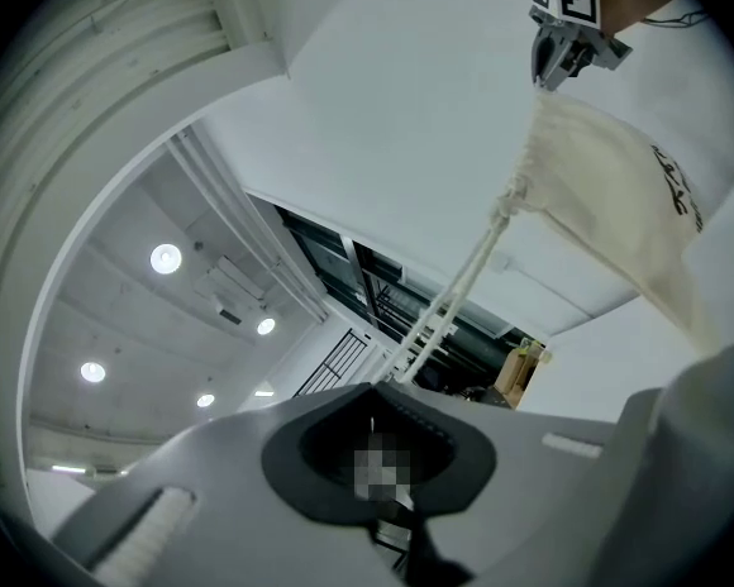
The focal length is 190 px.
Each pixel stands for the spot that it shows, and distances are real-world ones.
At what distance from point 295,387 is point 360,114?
283.93 inches

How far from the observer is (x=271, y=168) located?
1.611m

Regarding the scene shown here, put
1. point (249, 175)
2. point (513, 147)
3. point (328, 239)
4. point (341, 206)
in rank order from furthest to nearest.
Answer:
point (328, 239) > point (249, 175) > point (341, 206) > point (513, 147)

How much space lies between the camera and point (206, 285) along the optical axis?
12.883 ft

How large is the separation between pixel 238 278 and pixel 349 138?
16.361 ft

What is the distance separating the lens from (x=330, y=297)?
639.8 centimetres

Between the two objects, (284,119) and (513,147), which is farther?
(284,119)

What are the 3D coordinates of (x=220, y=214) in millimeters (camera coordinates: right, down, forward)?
(-2844, -1513, 3038)

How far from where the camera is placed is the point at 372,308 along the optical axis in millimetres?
3948

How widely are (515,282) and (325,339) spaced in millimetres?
6597

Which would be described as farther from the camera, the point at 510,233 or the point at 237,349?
the point at 237,349

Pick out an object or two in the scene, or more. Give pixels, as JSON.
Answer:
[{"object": "white rope drawstring", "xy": [461, 286]}]

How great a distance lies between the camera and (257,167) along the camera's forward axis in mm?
1792

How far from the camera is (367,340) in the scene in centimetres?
640.2

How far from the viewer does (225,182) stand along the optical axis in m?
2.793

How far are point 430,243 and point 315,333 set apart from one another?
21.535 feet

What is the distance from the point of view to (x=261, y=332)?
18.042 feet

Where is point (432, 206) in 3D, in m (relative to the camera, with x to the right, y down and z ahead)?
(0.318, -0.426, 0.857)
